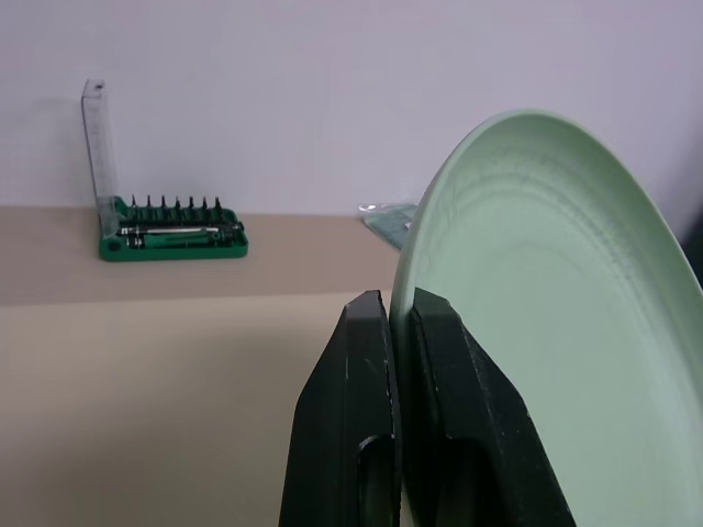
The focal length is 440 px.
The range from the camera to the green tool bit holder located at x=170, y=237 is 47.2 centimetres.
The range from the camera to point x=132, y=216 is 48.6 centimetres.
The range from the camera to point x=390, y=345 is 7.3 centimetres.
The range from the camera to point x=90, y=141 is 46.5 centimetres.
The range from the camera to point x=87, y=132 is 45.6 centimetres.
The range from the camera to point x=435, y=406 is 6.3 centimetres.
